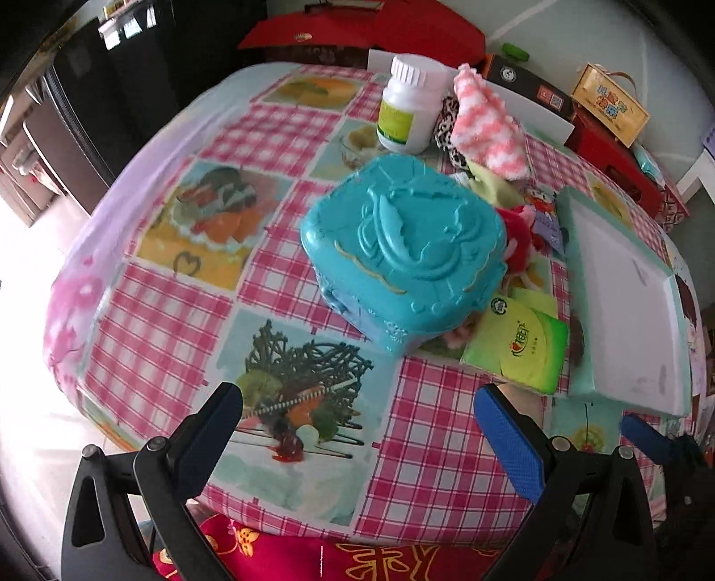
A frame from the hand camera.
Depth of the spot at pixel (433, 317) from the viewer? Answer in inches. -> around 3.7 in
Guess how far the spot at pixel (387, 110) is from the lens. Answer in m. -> around 0.201 m
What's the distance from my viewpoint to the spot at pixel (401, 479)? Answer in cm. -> around 13.6 cm
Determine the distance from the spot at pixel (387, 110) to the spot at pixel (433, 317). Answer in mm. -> around 211 mm
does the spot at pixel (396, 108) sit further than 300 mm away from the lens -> no
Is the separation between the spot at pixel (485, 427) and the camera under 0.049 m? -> no
